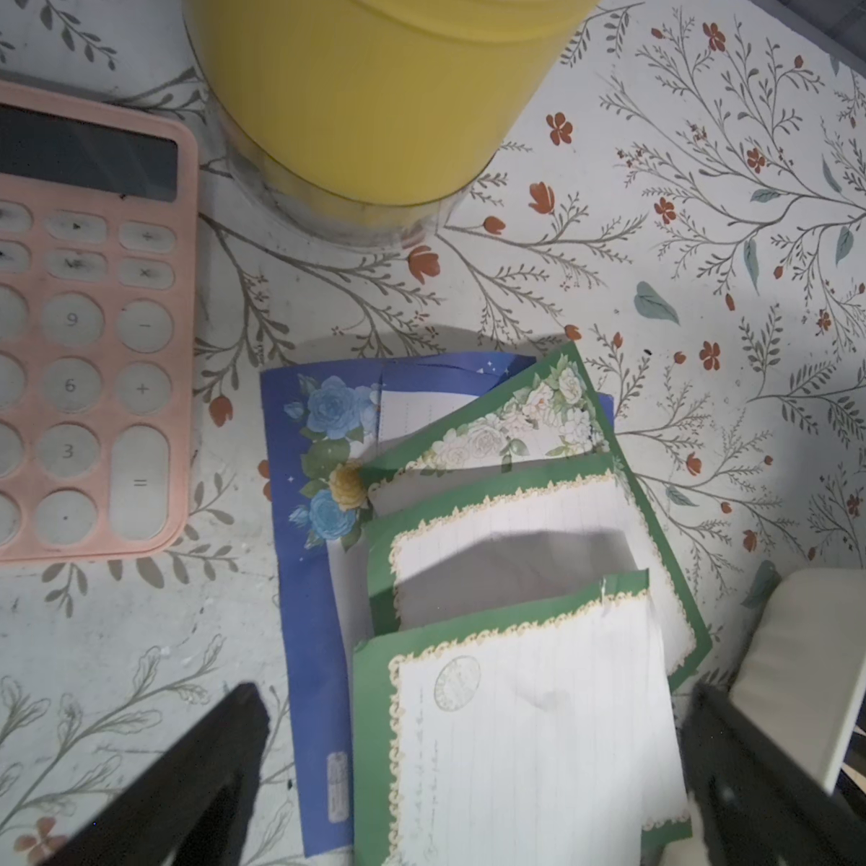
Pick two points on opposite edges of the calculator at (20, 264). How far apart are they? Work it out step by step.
Real size ≈ 13.8 cm
Edges: (7, 563), (29, 87)
Size in pixels = √((29 − 7)² + (563 − 87)²) = 477 px
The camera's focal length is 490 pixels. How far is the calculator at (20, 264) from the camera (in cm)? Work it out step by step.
Distance from the camera = focal length × real size / size in pixels = 490 × 13.8 / 477 = 14.2 cm
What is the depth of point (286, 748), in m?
0.177
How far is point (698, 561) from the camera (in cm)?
25.8
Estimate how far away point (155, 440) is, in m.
0.160
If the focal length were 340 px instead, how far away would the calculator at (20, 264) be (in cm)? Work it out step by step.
Distance from the camera = focal length × real size / size in pixels = 340 × 13.8 / 477 = 9.8 cm
